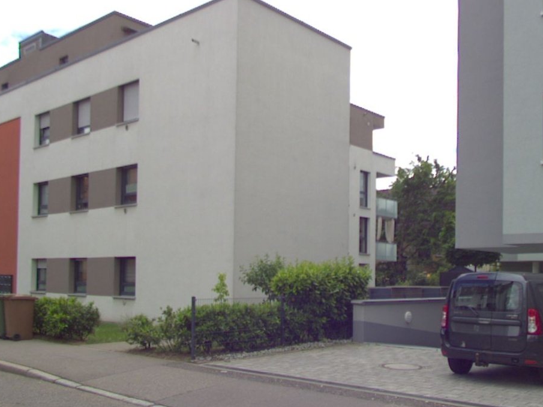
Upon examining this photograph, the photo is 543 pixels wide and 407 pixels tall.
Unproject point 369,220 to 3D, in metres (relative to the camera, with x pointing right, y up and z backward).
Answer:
(6.07, -1.04, -36.77)

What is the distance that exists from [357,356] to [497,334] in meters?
3.75

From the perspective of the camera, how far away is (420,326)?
50.5 feet

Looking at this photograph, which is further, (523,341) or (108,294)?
(108,294)

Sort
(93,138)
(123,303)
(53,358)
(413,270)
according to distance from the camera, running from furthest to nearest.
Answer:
(413,270)
(93,138)
(123,303)
(53,358)

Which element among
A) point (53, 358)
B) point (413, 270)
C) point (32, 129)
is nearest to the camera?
point (53, 358)

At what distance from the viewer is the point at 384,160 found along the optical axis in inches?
1512

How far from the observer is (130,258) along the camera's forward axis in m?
19.9

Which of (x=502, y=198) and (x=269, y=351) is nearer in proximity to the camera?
(x=269, y=351)

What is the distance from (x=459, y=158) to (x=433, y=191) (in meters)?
32.4

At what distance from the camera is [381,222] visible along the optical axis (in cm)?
3762

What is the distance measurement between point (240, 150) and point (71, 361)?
26.6 feet

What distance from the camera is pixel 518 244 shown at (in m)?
11.5

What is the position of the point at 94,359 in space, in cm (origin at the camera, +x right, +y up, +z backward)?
(-323, -280, -1088)

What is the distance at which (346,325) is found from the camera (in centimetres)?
1441

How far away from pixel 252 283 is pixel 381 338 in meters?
3.34

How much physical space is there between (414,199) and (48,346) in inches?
1387

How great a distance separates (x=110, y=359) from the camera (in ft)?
36.1

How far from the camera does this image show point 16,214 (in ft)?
85.4

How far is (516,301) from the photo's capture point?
837 cm

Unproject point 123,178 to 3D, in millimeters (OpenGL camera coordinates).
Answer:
(-5127, 818, -21130)

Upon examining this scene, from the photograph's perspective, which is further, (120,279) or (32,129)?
(32,129)

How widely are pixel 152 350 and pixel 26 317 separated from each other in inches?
162
